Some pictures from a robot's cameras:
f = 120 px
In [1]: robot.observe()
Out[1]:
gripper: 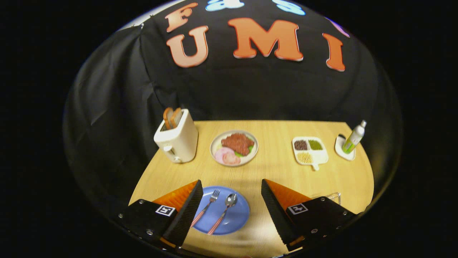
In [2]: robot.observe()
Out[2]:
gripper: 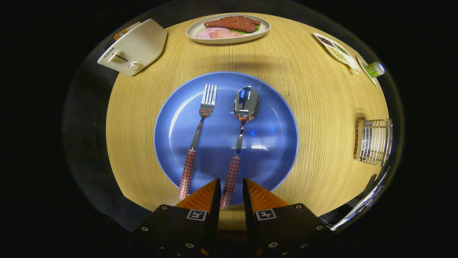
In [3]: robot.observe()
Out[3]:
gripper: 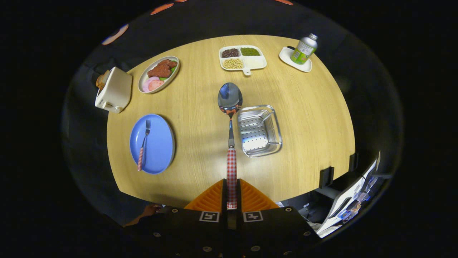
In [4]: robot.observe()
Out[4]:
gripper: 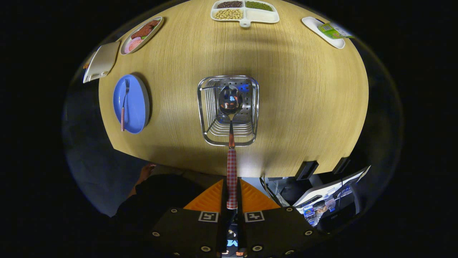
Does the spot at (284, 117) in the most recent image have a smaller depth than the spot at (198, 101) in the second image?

No

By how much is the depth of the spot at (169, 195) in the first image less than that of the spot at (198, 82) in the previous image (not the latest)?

23.6 centimeters

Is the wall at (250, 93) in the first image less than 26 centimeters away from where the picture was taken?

No

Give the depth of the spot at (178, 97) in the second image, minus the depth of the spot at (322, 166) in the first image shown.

-18.4 centimeters

